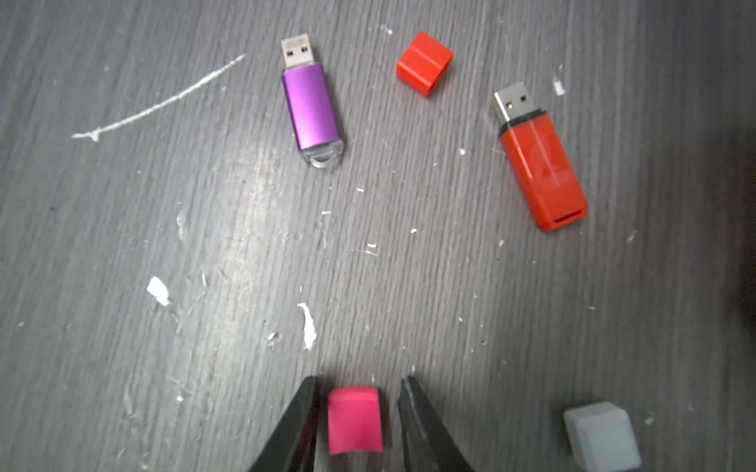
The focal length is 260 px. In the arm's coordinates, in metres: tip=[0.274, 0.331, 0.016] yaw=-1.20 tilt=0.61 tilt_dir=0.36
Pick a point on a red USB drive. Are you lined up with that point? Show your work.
Red USB drive: pixel (536, 154)
Spot straight below the gripper: (365, 388)
Gap right in the picture ≈ 0.061 m
Gap up in the picture ≈ 0.078 m
Picture right, in the arm's axes = (cos(yaw), sin(yaw)) = (cos(-1.20), sin(-1.20)) = (0.362, -0.932)
Picture up, in the arm's axes = (-sin(yaw), cos(yaw)) = (0.932, 0.362)
Move = gap right * picture right + gap up * picture up = 0.061 * (0.362, -0.932) + 0.078 * (0.932, 0.362) = (0.095, -0.029) m
Goal = tip + move = (0.274, 0.331) + (0.095, -0.029) = (0.369, 0.302) m
Length of the move = sqrt(0.095^2 + (-0.029)^2) = 0.099 m
Lined up (within 0.02 m)? 0.099 >= 0.02, so no
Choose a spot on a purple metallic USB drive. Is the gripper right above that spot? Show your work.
Purple metallic USB drive: pixel (313, 120)
Spot straight below the gripper: (365, 388)
Gap right in the picture ≈ -0.021 m
Gap up in the picture ≈ 0.093 m
Picture right, in the arm's axes = (cos(yaw), sin(yaw)) = (cos(-1.20), sin(-1.20)) = (0.362, -0.932)
Picture up, in the arm's axes = (-sin(yaw), cos(yaw)) = (0.932, 0.362)
Move = gap right * picture right + gap up * picture up = -0.021 * (0.362, -0.932) + 0.093 * (0.932, 0.362) = (0.079, 0.053) m
Goal = tip + move = (0.274, 0.331) + (0.079, 0.053) = (0.353, 0.384) m
Length of the move = sqrt(0.079^2 + 0.053^2) = 0.095 m
Lined up (within 0.02 m)? 0.095 >= 0.02, so no
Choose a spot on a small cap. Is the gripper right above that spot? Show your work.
Small cap: pixel (426, 59)
Spot straight below the gripper: (365, 388)
Gap right in the picture ≈ 0.023 m
Gap up in the picture ≈ 0.114 m
Picture right, in the arm's axes = (cos(yaw), sin(yaw)) = (cos(-1.20), sin(-1.20)) = (0.362, -0.932)
Picture up, in the arm's axes = (-sin(yaw), cos(yaw)) = (0.932, 0.362)
Move = gap right * picture right + gap up * picture up = 0.023 * (0.362, -0.932) + 0.114 * (0.932, 0.362) = (0.115, 0.020) m
Goal = tip + move = (0.274, 0.331) + (0.115, 0.020) = (0.389, 0.351) m
Length of the move = sqrt(0.115^2 + 0.020^2) = 0.117 m
Lined up (within 0.02 m)? 0.117 >= 0.02, so no
